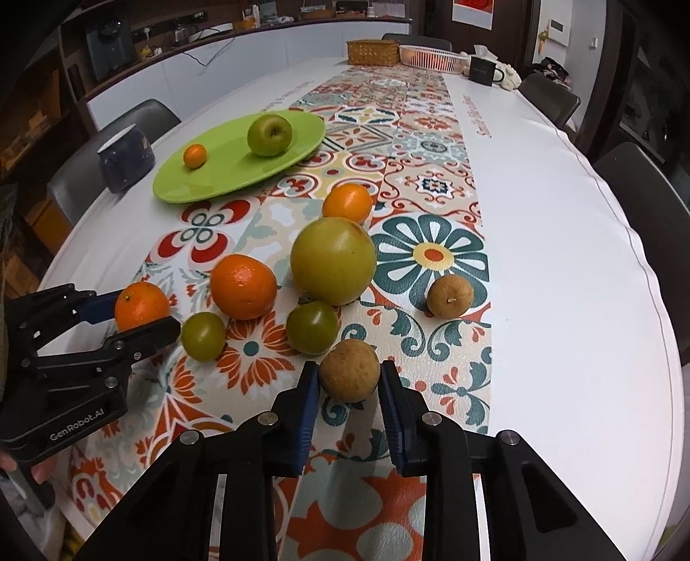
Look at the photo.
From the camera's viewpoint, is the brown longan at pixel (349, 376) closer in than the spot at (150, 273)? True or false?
True.
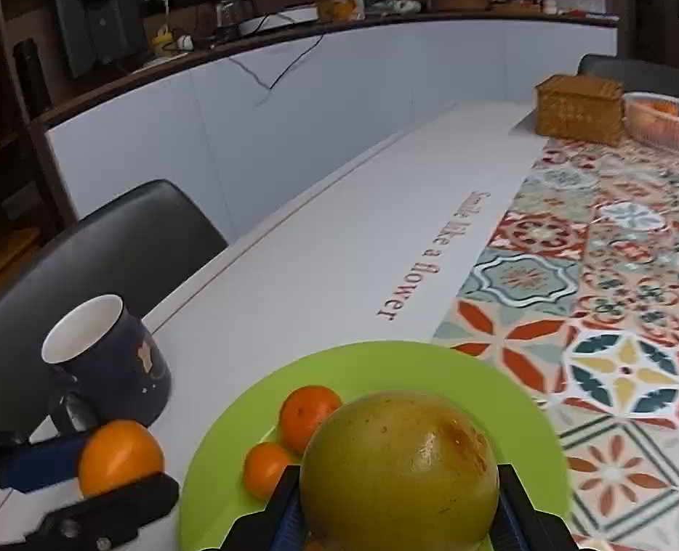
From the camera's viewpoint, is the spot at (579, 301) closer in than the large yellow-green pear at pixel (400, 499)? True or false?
False.
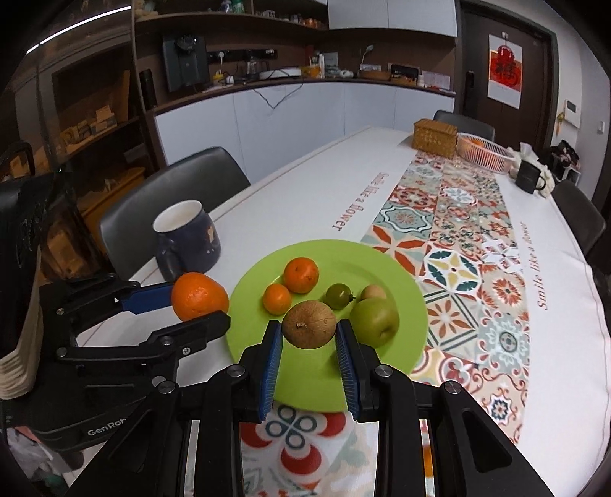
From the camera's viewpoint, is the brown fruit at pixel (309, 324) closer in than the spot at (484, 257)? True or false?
True.
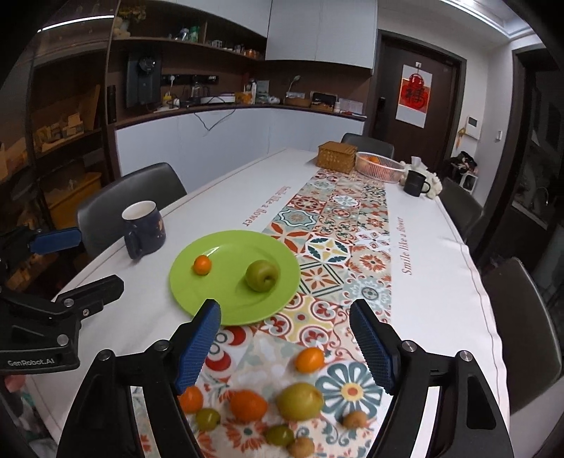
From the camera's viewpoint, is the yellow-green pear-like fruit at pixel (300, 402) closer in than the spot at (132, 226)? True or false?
True.
